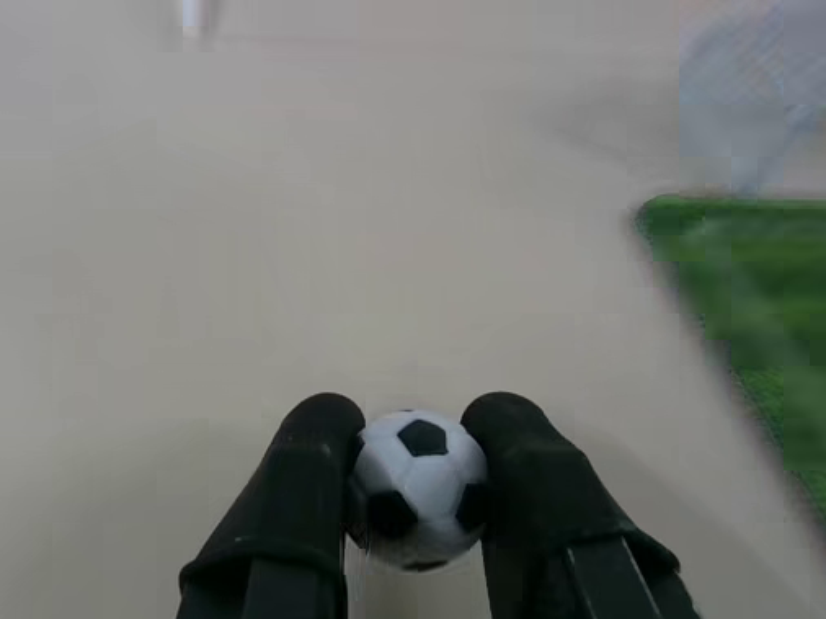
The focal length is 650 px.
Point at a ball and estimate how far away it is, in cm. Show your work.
Position in the image: (418, 497)
Edges: (414, 570), (422, 411)
Apparent size = sqrt((422 - 414)^2 + (570 - 411)^2) = 159 px
Real size: about 2.1 cm
Depth = focal length * real size / apparent size = 650 * 2.1 / 159 = 8.6 cm
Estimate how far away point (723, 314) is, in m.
0.152
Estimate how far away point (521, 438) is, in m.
0.079
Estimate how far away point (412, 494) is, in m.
0.079
